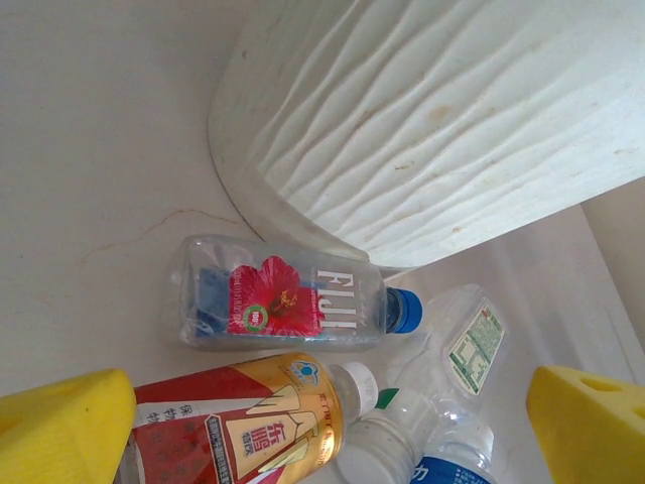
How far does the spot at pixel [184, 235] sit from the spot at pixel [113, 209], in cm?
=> 4.1 centimetres
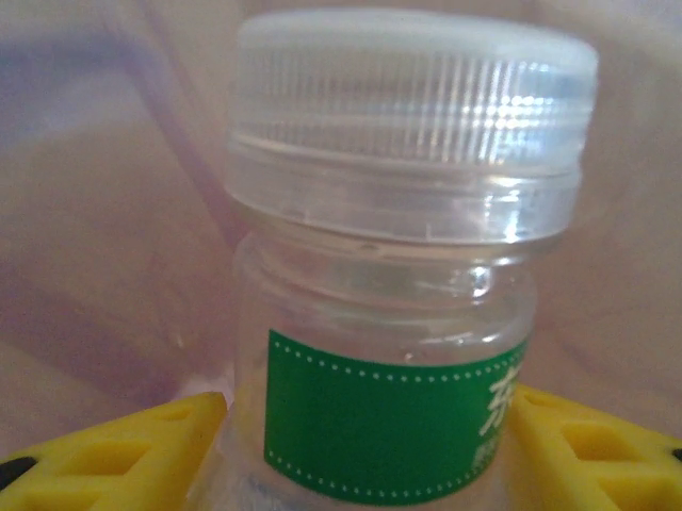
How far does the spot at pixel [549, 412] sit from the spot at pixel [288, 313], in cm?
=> 5.1 centimetres
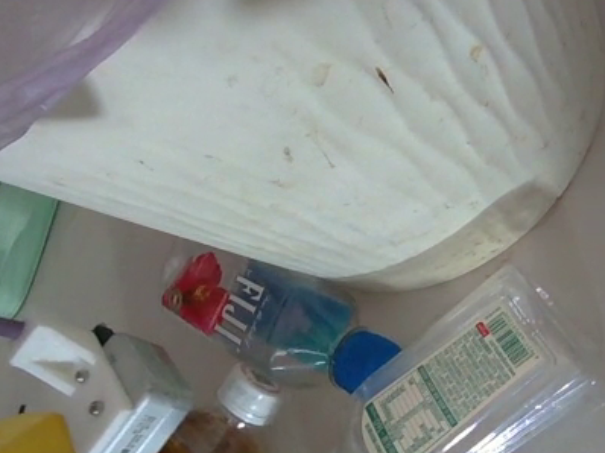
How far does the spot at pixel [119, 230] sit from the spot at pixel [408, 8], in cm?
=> 39.6 centimetres
